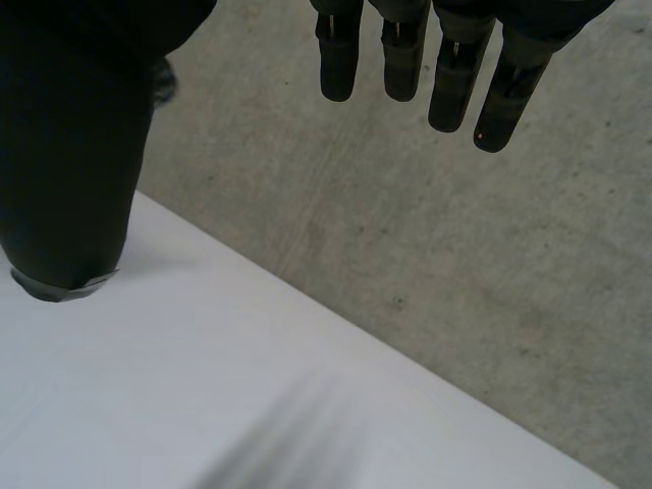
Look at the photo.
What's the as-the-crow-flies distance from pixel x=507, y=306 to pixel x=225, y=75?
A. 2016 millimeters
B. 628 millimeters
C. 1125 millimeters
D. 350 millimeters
B

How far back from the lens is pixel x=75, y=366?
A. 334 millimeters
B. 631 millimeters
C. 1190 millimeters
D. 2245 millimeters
A

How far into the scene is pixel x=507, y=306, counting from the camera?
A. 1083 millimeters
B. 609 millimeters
B

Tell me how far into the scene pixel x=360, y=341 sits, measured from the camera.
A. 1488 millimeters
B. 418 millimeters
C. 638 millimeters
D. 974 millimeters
C

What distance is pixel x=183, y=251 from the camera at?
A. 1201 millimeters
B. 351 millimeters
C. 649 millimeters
C

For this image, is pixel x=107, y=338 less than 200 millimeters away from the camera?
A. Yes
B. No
B

